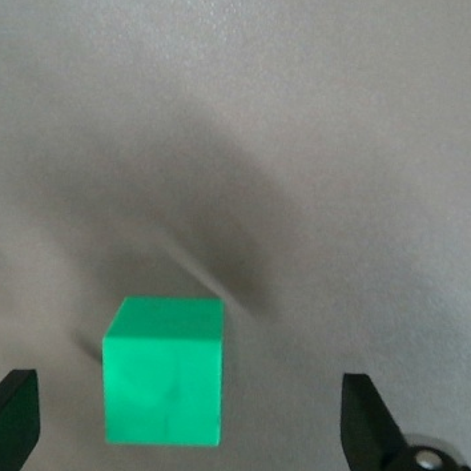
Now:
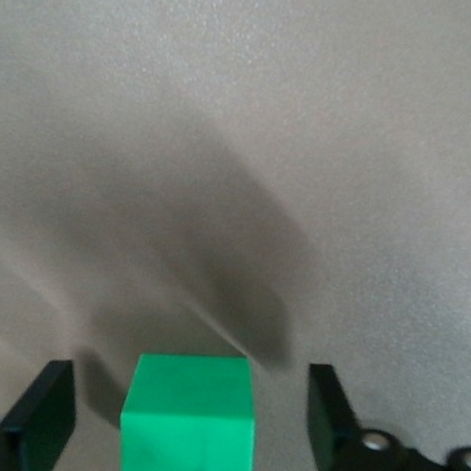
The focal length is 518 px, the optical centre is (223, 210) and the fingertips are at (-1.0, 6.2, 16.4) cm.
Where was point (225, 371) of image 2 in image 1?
[201, 309]
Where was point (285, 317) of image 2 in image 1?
[271, 275]
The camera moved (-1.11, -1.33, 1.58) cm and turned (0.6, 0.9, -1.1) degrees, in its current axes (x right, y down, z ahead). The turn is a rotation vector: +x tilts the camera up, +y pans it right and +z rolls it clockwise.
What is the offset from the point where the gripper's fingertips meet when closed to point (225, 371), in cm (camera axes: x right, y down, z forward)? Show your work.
Match in image 1: (201, 309)
Lens distortion: small
With the camera's turn undone = (201, 309) rotated by (-0.6, -0.9, 1.1) degrees = (191, 314)
Disparity in y = 314 − 371 = -57 px
Pixels from centre = 314 − 210 = 104 px
Depth = (focal length × move down − pixels from centre × move ahead) ÷ disparity = (518 × (-1.33) − 104 × 1.58) ÷ (-57) = (-688.94 − 164.32) ÷ (-57) = -853.26 ÷ (-57) = 15.0 cm
Right of the camera = (x − centre x) × depth ÷ focal length = (225 − 223) × 15.0 ÷ 518 = 0.1 cm
Down from the camera = (y − centre y) × depth ÷ focal length = (371 − 210) × 15.0 ÷ 518 = 4.7 cm
Offset = (right, down, depth) − fingertips = (0.1, 4.7, 15.0) − (-1.0, 6.2, 16.4) = (1.1, -1.5, -1.4) cm
Between the fingers? maybe
